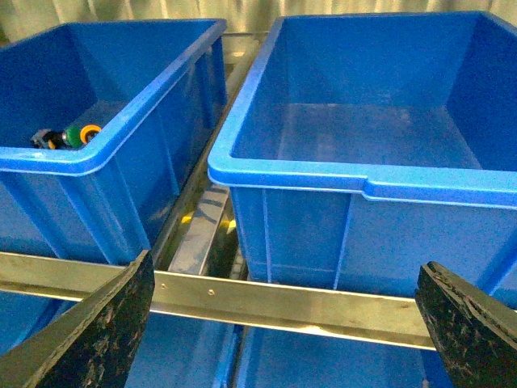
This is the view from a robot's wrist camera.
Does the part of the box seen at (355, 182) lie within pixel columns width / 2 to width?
Yes
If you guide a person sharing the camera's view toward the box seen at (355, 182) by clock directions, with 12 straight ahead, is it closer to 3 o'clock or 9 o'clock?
3 o'clock
